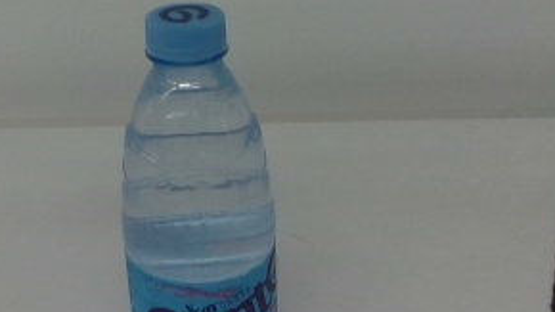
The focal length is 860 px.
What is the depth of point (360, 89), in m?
0.661
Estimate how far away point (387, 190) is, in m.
0.522
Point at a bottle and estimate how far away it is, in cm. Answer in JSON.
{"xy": [198, 201], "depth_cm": 33.5}
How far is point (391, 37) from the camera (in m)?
0.644
